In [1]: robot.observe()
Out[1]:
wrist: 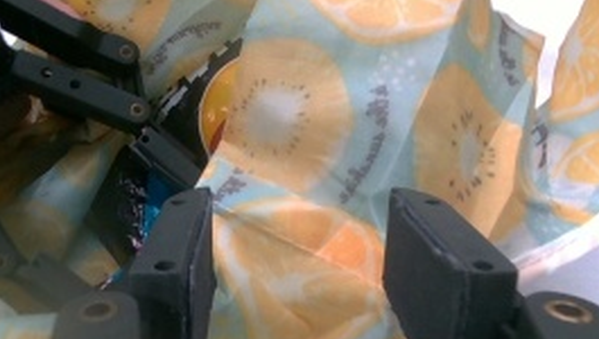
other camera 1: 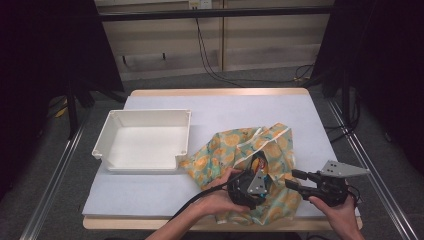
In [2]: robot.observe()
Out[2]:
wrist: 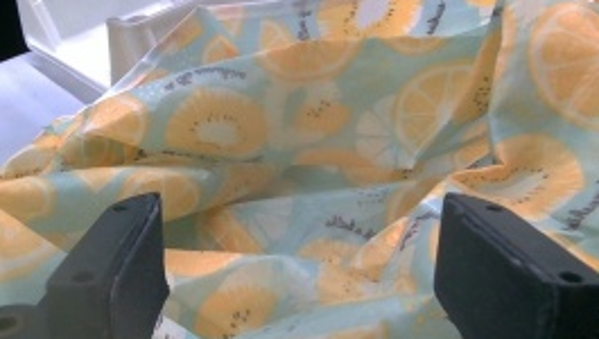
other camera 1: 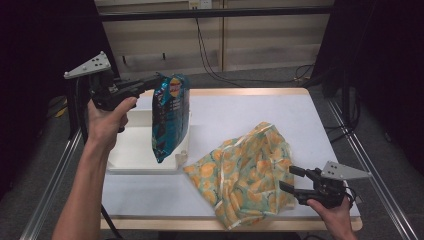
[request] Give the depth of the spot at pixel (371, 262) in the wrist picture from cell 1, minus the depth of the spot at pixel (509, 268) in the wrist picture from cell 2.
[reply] 1.8 inches
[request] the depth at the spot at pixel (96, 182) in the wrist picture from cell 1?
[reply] approx. 7.8 inches
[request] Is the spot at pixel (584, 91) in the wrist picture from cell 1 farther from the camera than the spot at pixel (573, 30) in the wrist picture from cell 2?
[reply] no
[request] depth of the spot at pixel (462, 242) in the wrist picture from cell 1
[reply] approx. 3.1 inches
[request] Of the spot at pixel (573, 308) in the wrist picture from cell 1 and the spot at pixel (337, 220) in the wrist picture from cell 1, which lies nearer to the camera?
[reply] the spot at pixel (573, 308) in the wrist picture from cell 1
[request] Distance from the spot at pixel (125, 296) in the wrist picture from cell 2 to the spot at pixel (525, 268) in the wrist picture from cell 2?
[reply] approx. 2.4 inches
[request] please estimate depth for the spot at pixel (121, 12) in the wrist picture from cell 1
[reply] approx. 8.2 inches
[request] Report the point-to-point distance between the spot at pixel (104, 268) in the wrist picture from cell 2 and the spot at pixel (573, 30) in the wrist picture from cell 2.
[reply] approx. 7.7 inches
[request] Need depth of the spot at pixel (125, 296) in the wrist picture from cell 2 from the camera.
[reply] approx. 2.9 inches
